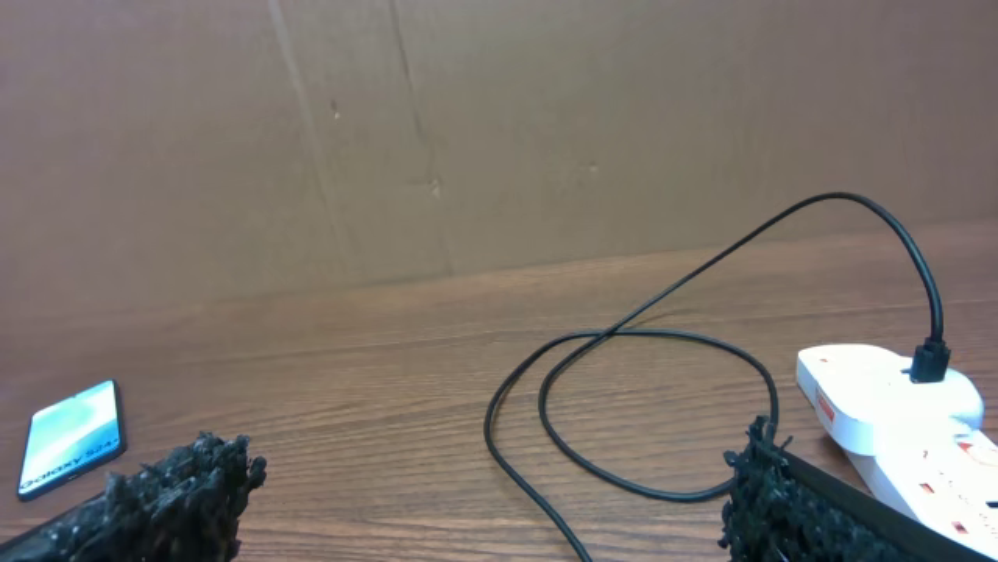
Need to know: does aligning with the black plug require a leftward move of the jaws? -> No
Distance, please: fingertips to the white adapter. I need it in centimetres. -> Around 27.2 centimeters
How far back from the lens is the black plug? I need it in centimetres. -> Around 26.2 centimeters
